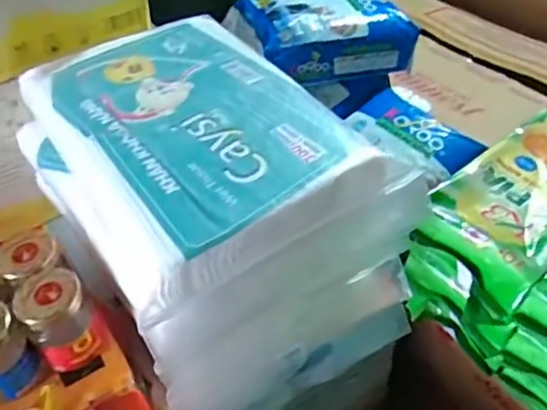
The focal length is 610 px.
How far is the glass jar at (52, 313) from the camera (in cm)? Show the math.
Opposite edges: (31, 276), (90, 361)
Real span ≈ 8.2 cm
Span in the image = √((90 - 31)² + (361 - 276)²) = 103 px
Depth = focal length · real span / span in the image = 610 · 8.2 / 103 = 48.6 cm
